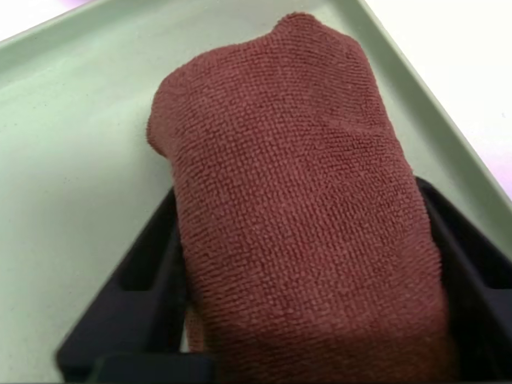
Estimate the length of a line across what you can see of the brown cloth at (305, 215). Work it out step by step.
Actual size ~ 6.0 cm
Opposite edges: (183, 250), (415, 184)
Size in the image = sqrt((415 - 183)**2 + (250 - 184)**2) = 241 px
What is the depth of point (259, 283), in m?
0.08
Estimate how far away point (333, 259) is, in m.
0.08
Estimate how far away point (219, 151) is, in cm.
8.3
